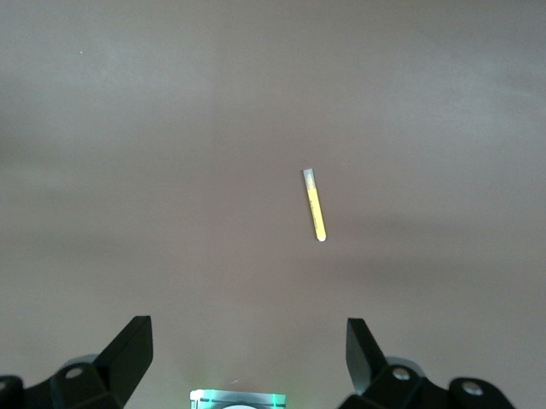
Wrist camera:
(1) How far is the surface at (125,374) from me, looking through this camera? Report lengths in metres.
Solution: 0.122 metres
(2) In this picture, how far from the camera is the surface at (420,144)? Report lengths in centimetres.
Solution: 57.0 centimetres
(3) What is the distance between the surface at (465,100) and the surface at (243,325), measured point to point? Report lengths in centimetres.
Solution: 56.7 centimetres
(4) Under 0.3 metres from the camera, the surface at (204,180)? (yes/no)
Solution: no
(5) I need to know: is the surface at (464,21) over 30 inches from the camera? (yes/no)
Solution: no
